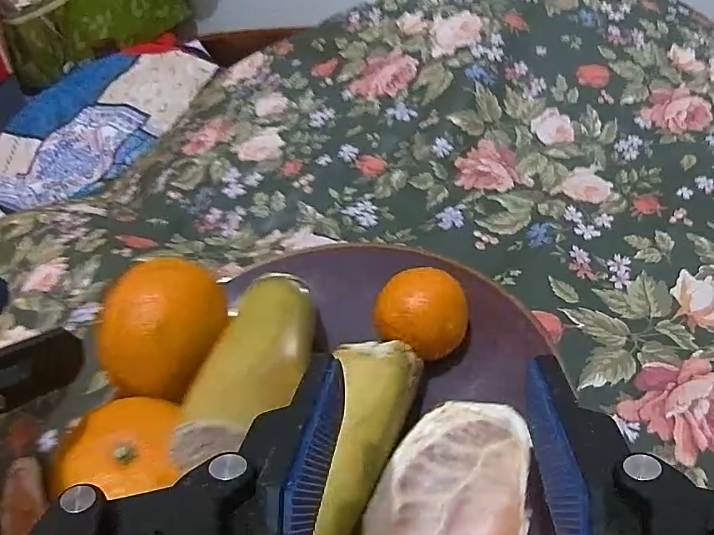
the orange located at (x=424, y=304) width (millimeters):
36
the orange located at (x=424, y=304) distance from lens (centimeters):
19.0
